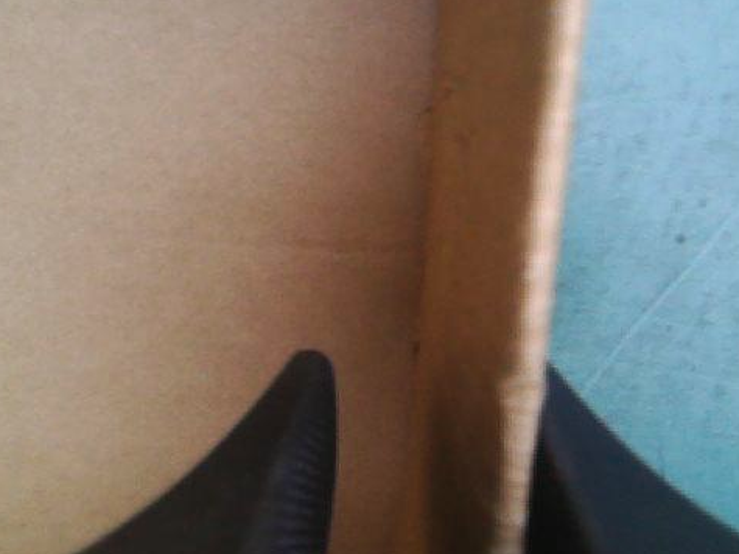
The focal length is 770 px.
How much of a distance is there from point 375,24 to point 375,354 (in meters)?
0.07

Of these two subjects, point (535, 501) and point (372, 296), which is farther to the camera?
point (372, 296)

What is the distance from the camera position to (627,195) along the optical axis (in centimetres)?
17.1

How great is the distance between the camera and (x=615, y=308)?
17.7 centimetres

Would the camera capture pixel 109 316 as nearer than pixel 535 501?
No

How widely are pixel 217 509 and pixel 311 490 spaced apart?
0.02 metres

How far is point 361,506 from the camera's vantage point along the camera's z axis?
18.9cm

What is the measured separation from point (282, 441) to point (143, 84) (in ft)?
0.34

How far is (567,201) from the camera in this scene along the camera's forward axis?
0.17 metres

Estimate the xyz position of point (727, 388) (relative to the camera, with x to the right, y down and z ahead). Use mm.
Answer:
(83, 26, 180)

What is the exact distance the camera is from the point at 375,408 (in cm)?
18.3

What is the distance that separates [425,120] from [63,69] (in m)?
0.08

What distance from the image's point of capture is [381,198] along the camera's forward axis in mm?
172

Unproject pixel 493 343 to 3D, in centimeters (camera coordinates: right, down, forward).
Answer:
(1.5, 0.8, 9.3)

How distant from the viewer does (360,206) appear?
0.17 meters

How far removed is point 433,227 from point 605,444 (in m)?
0.08

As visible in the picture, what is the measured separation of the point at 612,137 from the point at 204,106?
0.298ft

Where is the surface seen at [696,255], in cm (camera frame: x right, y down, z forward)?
(7.5, -0.5, 17.3)

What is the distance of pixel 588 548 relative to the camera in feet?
0.24

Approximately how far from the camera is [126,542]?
74 mm
